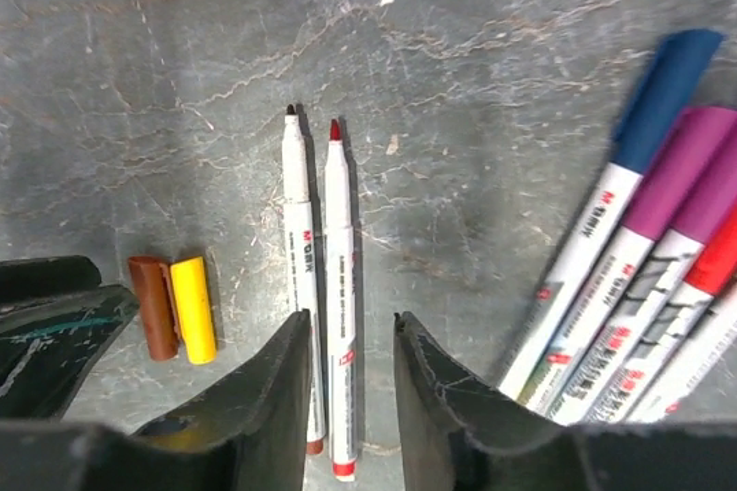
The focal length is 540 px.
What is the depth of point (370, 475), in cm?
21.7
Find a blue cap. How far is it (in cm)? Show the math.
Pixel: (670, 81)
Edge pixels: (640, 83), (682, 106)
Apparent span = sqrt((682 - 640)^2 + (106 - 83)^2) = 48 px
Physical span: about 1.4 cm
Depth = focal length * physical span / apparent span = 540 * 1.4 / 48 = 15.8 cm
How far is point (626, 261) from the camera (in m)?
0.166
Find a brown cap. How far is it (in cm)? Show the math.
Pixel: (150, 273)
Edge pixels: (146, 256), (168, 358)
Apparent span = sqrt((168 - 146)^2 + (358 - 256)^2) = 104 px
Physical span: about 4.1 cm
Depth = focal length * physical span / apparent span = 540 * 4.1 / 104 = 21.3 cm
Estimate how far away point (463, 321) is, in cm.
19.2
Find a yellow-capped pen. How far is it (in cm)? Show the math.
Pixel: (186, 273)
Edge pixels: (185, 260), (201, 363)
Apparent span = sqrt((201 - 185)^2 + (363 - 260)^2) = 104 px
Physical span: about 4.1 cm
Depth = focal length * physical span / apparent span = 540 * 4.1 / 104 = 21.3 cm
